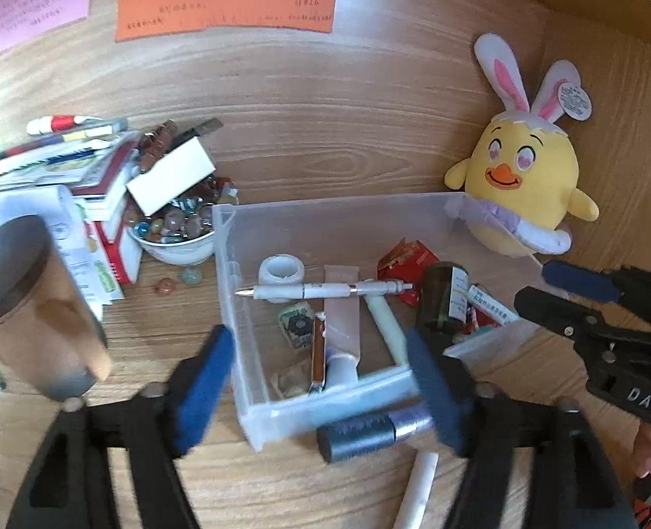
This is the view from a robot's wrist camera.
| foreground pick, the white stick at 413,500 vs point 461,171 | The white stick at 413,500 |
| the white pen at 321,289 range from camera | 23.2 centimetres |
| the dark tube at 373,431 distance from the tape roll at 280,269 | 14.5 centimetres |
